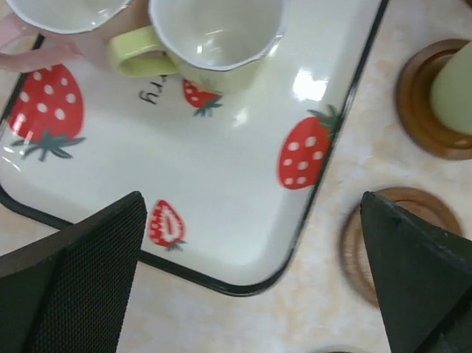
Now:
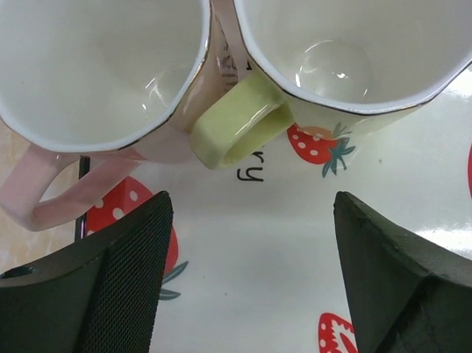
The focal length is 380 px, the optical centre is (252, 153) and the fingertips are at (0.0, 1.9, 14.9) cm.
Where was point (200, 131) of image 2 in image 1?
[112, 45]
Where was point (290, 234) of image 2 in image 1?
[162, 146]
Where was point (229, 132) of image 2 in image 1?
[127, 52]
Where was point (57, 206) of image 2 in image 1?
[11, 59]
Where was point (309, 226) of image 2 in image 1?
[174, 144]
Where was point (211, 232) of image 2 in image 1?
[109, 125]
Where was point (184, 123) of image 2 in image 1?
[105, 37]
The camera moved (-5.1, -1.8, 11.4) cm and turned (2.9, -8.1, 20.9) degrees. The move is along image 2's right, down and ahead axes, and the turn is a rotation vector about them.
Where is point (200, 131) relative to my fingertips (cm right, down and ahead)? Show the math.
Match in image 1: (112, 45)
Lens distortion: small
Corrected for the turn = (112, 45) rotated by (-2.9, 8.1, -20.9) degrees = (146, 114)
Shift in x = 146 - 200 = -54 px
Pixels from centre = 146 - 252 = -106 px
Depth = (focal length * move right - pixels from centre * move ahead) / shift = (380 * (-5.1) - (-106) * 11.4) / (-54) = (-1938 - (-1208.4)) / (-54) = -729.6 / (-54) = 13.5 cm
Right of the camera = (x - centre x) * depth / focal length = (200 - 252) * 13.5 / 380 = -1.8 cm
Down from the camera = (y - centre y) * depth / focal length = (131 - 153) * 13.5 / 380 = -0.8 cm
Offset = (right, down, depth) - fingertips = (-1.8, -0.8, 13.5) - (0.0, 1.9, 14.9) = (-1.8, -2.7, -1.4) cm
Is that point where the fingertips would close? no
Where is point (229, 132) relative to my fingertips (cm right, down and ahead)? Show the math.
Match in image 1: (127, 52)
Lens distortion: small
Corrected for the turn = (127, 52) rotated by (-2.9, 8.1, -20.9) degrees = (161, 115)
Shift in x = 161 - 229 = -68 px
Pixels from centre = 161 - 252 = -91 px
Depth = (focal length * move right - pixels from centre * move ahead) / shift = (380 * (-5.1) - (-91) * 11.4) / (-68) = (-1938 - (-1037.4)) / (-68) = -900.6 / (-68) = 13.2 cm
Right of the camera = (x - centre x) * depth / focal length = (229 - 252) * 13.2 / 380 = -0.8 cm
Down from the camera = (y - centre y) * depth / focal length = (132 - 153) * 13.2 / 380 = -0.7 cm
Offset = (right, down, depth) - fingertips = (-0.8, -0.7, 13.2) - (0.0, 1.9, 14.9) = (-0.8, -2.6, -1.7) cm
Is that point where the fingertips would close? no
